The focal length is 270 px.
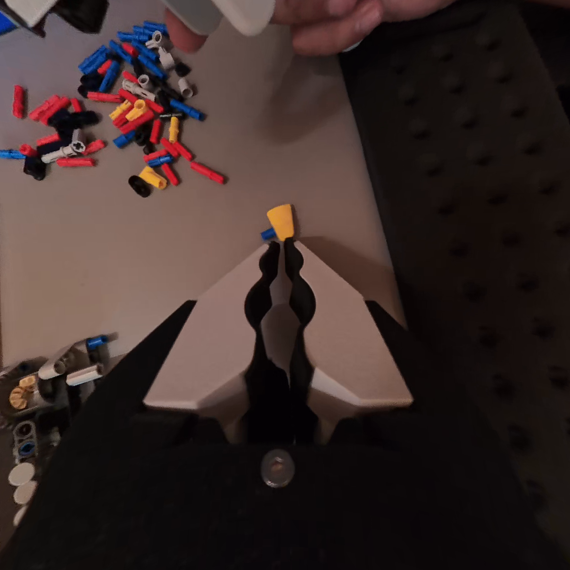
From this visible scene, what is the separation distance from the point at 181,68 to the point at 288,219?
12.9 cm

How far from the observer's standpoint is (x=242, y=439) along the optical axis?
145 mm

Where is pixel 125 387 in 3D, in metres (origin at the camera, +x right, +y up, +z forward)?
(-0.040, -0.025, 0.068)

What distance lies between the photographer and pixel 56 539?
43mm

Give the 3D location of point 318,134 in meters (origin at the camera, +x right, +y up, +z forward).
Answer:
(0.020, 0.094, 0.168)

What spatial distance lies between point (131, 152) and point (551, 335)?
0.819ft

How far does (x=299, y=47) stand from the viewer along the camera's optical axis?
0.144 metres

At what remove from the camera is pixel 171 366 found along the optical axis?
0.073 meters

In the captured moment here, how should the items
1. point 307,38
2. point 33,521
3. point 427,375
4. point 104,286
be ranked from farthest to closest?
point 104,286 > point 307,38 > point 427,375 > point 33,521

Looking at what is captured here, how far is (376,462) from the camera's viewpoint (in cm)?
5.2

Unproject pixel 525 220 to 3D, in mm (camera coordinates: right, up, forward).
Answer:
(114, 31, 131)

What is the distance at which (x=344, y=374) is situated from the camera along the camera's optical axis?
7.2 cm

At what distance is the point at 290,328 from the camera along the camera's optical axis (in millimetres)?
153

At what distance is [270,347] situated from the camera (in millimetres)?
152

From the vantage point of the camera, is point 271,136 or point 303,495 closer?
point 303,495

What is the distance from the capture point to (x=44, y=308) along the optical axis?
16.5cm

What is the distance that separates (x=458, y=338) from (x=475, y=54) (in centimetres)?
15.3

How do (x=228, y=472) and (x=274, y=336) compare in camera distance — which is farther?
(x=274, y=336)

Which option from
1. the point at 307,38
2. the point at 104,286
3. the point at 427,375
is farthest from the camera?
the point at 104,286

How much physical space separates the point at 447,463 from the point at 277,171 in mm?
157

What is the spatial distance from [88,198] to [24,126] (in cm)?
7.8

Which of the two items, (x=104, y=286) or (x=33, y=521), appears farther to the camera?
(x=104, y=286)

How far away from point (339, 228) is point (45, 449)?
0.607ft
